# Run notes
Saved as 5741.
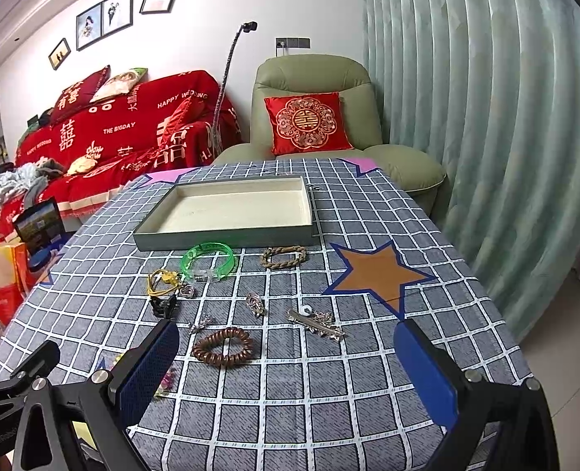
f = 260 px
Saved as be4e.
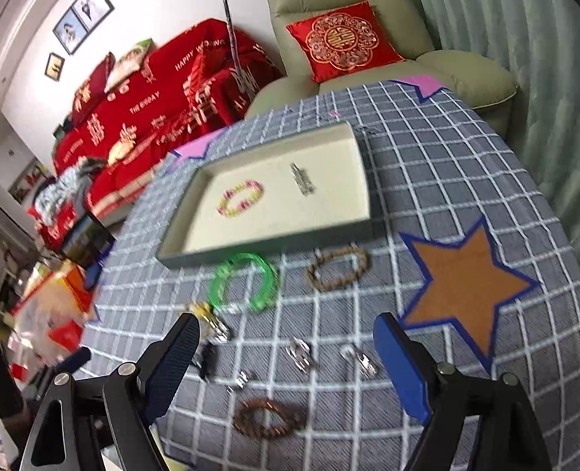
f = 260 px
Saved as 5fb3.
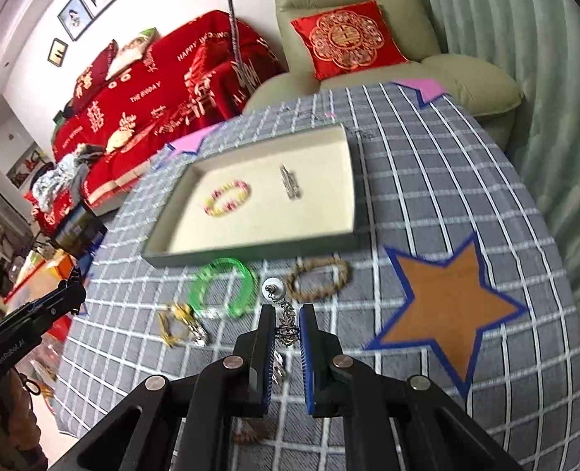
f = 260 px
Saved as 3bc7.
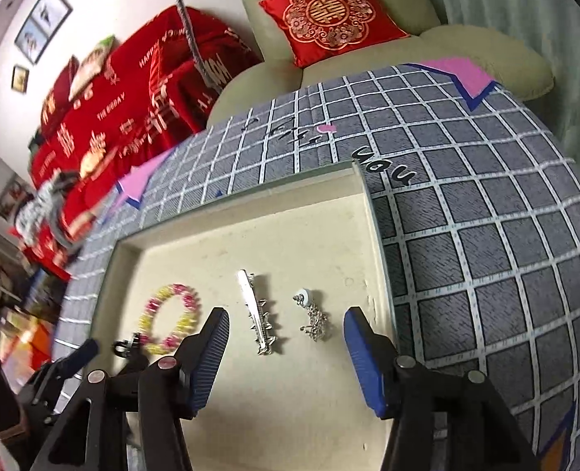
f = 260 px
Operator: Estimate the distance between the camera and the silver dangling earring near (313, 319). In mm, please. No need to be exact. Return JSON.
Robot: {"result_mm": 155}
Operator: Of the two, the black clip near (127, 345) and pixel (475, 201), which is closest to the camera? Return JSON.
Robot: {"result": "pixel (475, 201)"}
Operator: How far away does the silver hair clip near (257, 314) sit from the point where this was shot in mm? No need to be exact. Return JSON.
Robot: {"result_mm": 164}
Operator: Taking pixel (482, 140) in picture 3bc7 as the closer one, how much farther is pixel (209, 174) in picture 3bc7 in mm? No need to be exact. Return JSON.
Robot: {"result_mm": 131}
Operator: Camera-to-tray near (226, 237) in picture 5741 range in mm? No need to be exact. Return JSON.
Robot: {"result_mm": 363}
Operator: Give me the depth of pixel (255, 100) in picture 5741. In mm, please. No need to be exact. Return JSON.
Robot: {"result_mm": 1365}
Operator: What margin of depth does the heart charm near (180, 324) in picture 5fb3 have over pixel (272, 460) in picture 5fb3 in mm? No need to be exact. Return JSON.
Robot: {"result_mm": 116}
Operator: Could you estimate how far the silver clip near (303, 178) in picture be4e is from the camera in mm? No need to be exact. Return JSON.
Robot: {"result_mm": 352}
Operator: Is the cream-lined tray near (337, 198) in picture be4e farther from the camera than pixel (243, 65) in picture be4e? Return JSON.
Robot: {"result": false}
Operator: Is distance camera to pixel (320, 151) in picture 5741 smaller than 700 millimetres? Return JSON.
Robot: {"result": false}
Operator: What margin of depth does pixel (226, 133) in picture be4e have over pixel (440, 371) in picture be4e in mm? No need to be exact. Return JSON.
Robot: {"result_mm": 537}
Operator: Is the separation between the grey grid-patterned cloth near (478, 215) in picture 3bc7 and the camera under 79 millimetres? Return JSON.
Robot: {"result": false}
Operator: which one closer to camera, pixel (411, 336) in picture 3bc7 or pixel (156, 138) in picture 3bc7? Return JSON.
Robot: {"result": "pixel (411, 336) in picture 3bc7"}
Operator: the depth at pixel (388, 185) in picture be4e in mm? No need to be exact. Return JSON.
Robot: {"result_mm": 295}
